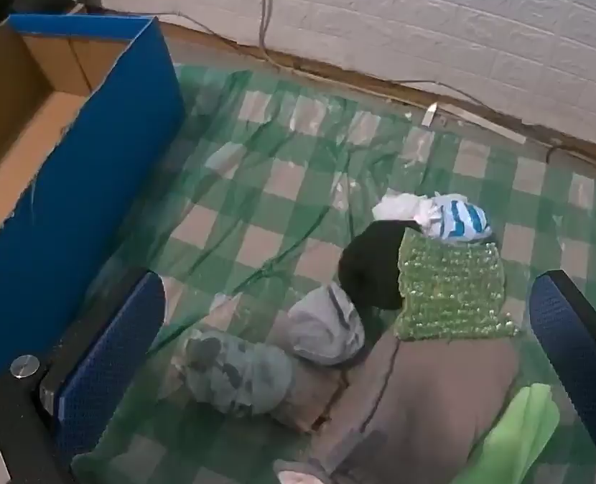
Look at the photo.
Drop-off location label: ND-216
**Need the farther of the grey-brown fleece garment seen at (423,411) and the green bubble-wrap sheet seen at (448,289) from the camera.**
green bubble-wrap sheet

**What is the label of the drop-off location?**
The drop-off location label is ND-216.

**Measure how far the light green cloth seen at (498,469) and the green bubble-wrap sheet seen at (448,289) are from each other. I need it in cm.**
14.0

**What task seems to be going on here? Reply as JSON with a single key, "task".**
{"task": "picking up or sorting a pile of cloth items"}

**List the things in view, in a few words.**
Blue box, gripper pads, cloth items, green textured piece, checked sheet, cable, wall

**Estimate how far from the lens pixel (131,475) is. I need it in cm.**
26.4

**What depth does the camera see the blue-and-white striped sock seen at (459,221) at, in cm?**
32.2

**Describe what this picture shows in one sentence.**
A gripper with two dark blue pads is over a pile of cloth items on a green checked sheet, with a blue box to the left and a white brick-patterned wall behind.

